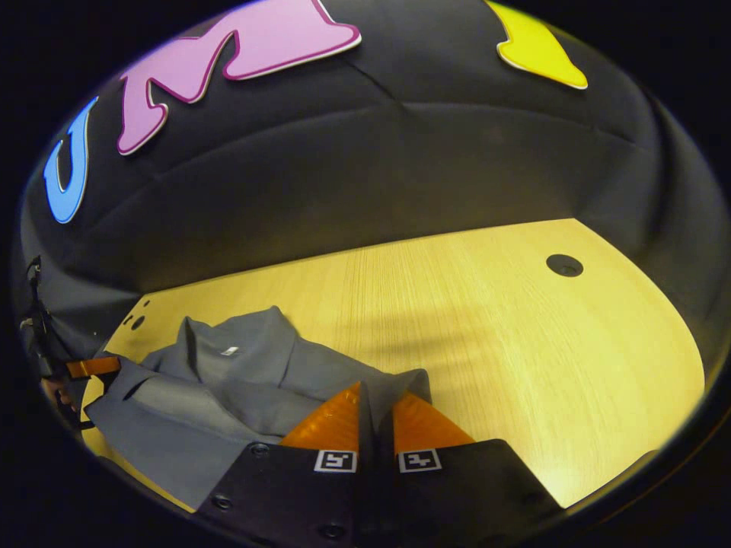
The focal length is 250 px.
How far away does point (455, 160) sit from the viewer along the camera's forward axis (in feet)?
0.865

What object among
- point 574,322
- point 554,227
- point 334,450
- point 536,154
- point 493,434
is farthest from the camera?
point 554,227

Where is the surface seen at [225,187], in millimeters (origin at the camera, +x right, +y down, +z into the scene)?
(-189, -133, 272)

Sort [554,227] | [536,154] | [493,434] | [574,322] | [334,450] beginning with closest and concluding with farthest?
1. [334,450]
2. [493,434]
3. [574,322]
4. [536,154]
5. [554,227]

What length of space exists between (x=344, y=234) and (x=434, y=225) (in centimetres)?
13.6

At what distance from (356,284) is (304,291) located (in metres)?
0.075

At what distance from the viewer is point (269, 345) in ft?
0.804

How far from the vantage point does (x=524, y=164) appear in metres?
0.259

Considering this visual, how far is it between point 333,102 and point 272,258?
293 millimetres

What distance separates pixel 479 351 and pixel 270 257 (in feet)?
1.146

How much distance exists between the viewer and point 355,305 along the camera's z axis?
0.289 m

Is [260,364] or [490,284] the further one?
[490,284]

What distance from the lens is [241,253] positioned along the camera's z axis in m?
0.378

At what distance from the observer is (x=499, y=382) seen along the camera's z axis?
0.164 m

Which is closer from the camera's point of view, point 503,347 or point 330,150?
point 503,347

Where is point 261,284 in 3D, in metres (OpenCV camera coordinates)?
(-0.170, 0.018, 0.376)

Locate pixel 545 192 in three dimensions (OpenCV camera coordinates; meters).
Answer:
(0.285, -0.151, 0.292)

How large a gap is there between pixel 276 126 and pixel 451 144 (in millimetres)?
205

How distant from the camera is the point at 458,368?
18.9cm

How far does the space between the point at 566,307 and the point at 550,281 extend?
0.047m

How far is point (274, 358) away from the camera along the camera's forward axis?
0.233m

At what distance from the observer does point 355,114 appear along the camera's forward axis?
8.45 inches
